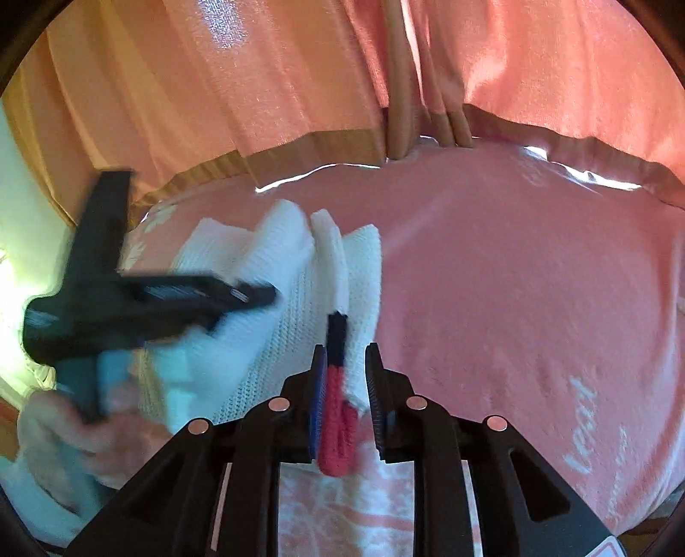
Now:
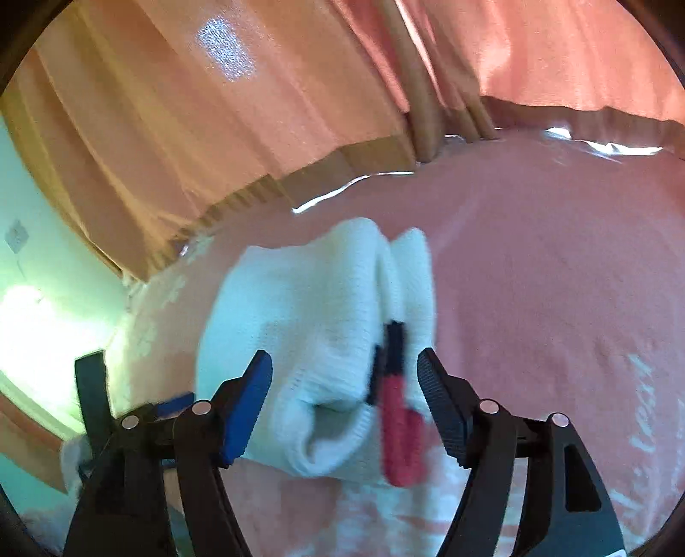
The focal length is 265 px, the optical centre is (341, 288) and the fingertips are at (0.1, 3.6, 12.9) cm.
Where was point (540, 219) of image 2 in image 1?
[502, 234]
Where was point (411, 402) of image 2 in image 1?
[346, 396]
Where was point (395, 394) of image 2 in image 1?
[333, 386]
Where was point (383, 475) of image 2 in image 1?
[317, 464]
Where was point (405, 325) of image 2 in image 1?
[348, 318]
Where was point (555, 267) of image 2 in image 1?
[509, 283]
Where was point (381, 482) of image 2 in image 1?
[315, 470]
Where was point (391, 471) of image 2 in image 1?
[325, 461]
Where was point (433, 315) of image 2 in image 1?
[378, 313]
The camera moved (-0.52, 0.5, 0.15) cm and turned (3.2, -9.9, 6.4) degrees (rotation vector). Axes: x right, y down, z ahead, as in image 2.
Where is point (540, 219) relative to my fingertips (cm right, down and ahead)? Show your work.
In image 1: (502, 234)
Lens distortion: too large to triangulate
Depth by eye ≈ 22.9 cm
Right of the camera ≈ 22.3 cm
Down from the camera ≈ -7.8 cm
From the fingertips = (right, down, depth) - fingertips = (22.3, -7.8, 22.9) - (0.1, 3.6, 12.9) = (22.2, -11.4, 10.0) cm
If I closed now, would that point be between the fingertips? no
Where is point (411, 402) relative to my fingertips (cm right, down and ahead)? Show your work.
In image 1: (346, 396)
Lens distortion: too large to triangulate
Depth by eye ≈ 15.8 cm
Right of the camera ≈ 4.5 cm
Down from the camera ≈ 7.5 cm
From the fingertips = (right, down, depth) - fingertips = (4.5, 7.5, 15.8) - (0.1, 3.6, 12.9) = (4.4, 3.9, 2.9) cm
If I closed now, would that point be between the fingertips? no
